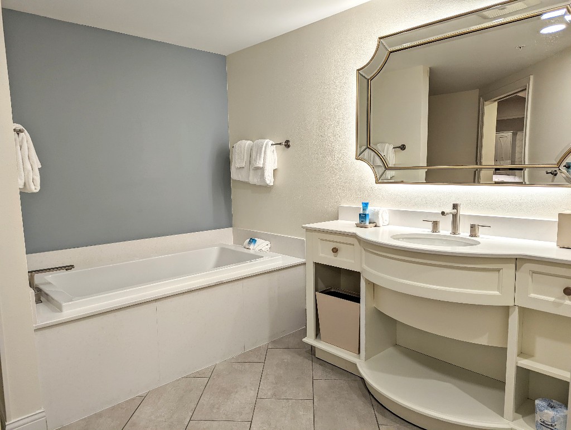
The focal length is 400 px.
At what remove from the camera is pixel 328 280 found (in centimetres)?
262

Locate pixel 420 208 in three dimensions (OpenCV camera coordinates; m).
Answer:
(0.77, -0.04, 2.31)

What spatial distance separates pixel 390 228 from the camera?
231cm

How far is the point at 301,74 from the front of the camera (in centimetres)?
292

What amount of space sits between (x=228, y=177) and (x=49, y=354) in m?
2.14

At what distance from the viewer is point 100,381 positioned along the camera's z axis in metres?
2.04

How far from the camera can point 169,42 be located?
10.5 ft

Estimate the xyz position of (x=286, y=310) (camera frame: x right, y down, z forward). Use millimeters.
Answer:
(6, 681, 2891)

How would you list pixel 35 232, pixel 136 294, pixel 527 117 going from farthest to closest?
pixel 35 232, pixel 136 294, pixel 527 117

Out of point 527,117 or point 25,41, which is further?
point 25,41

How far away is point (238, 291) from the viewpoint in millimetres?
2598

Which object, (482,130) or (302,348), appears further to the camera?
(302,348)

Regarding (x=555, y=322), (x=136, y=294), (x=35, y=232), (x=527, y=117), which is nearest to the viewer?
(x=555, y=322)

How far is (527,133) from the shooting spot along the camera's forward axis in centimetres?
188

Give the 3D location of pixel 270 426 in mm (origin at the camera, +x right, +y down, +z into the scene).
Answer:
(-71, 985, 1885)

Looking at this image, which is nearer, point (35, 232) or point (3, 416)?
point (3, 416)

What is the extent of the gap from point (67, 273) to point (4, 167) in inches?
43.2

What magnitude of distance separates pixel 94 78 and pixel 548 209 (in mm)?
2891

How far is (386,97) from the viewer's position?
240 cm

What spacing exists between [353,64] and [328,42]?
288 mm

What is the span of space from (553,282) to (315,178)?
1707 millimetres

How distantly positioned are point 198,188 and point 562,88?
2.62 meters

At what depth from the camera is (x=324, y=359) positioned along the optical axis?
2.50 metres
